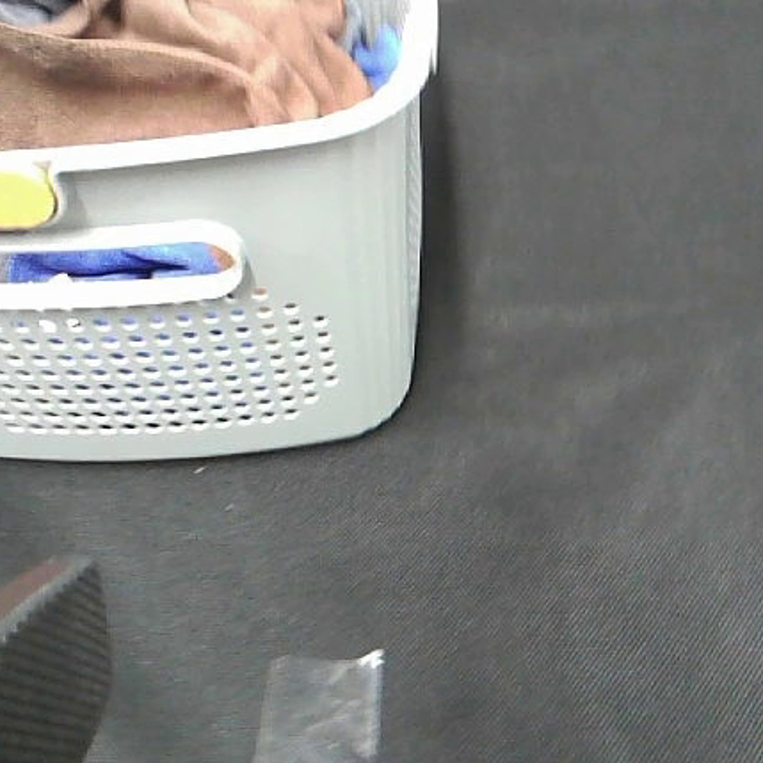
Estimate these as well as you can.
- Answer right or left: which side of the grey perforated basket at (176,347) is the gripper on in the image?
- right
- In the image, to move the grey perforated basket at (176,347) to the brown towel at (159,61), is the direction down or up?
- up
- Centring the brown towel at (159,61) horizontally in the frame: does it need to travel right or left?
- right
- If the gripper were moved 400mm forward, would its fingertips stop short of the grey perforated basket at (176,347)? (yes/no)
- no
